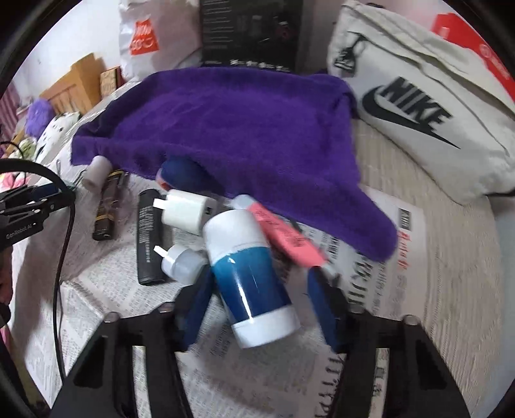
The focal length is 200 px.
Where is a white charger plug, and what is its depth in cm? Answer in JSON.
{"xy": [187, 211], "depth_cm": 12.1}
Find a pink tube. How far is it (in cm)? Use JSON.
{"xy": [283, 235], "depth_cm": 13.0}
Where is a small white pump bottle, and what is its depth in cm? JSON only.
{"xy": [180, 262], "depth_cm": 10.9}
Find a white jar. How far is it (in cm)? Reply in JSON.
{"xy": [95, 172], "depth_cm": 14.4}
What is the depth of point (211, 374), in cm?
8.9
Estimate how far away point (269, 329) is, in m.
0.083
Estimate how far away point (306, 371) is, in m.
0.093
